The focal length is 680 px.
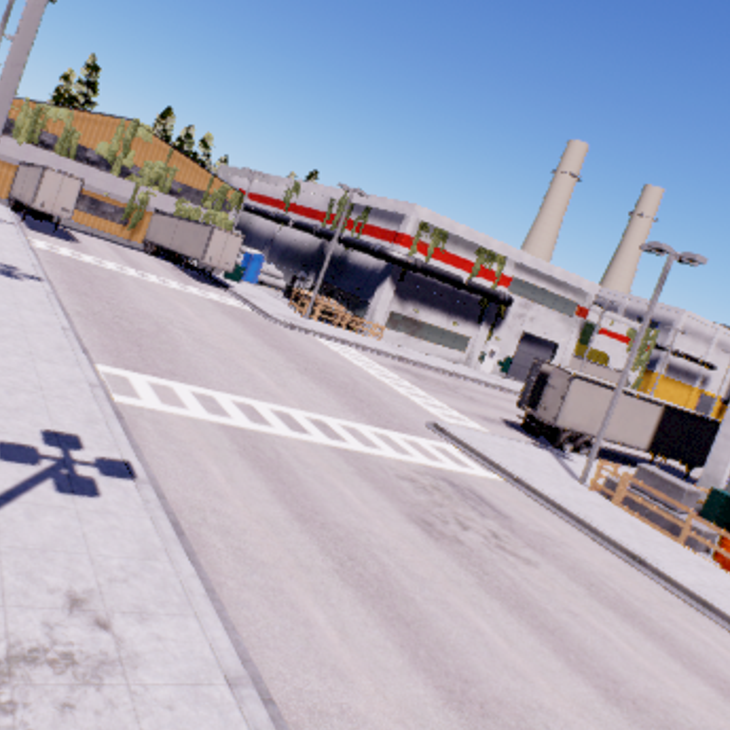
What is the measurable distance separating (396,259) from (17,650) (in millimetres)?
46419

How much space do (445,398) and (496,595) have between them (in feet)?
78.4

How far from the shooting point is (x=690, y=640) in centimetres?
1762

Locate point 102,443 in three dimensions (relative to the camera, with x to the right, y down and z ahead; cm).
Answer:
(-534, 154, 1353)

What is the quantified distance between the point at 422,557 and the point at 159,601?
734 cm

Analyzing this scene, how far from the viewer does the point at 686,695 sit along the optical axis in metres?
14.6

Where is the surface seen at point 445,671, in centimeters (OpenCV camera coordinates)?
(116, 466, 1155)

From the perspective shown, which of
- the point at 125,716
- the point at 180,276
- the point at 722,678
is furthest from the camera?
the point at 180,276

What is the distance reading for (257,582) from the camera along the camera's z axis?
11.6m

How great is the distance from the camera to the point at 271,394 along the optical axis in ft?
79.3

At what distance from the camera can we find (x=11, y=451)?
11586mm

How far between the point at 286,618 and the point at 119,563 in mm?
2733

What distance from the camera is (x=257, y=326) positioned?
124ft

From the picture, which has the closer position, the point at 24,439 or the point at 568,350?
the point at 24,439

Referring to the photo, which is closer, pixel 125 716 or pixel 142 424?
pixel 125 716

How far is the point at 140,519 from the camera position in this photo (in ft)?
37.1

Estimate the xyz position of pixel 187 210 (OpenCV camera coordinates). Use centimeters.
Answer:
(-1656, -1436, 5996)

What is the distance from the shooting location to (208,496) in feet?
45.8

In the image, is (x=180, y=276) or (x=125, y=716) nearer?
(x=125, y=716)

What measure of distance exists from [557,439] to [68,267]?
1034 inches

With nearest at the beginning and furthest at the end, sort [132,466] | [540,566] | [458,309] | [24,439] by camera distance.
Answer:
[24,439]
[132,466]
[540,566]
[458,309]

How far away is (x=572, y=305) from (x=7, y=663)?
207 feet

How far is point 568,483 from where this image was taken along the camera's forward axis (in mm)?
28155
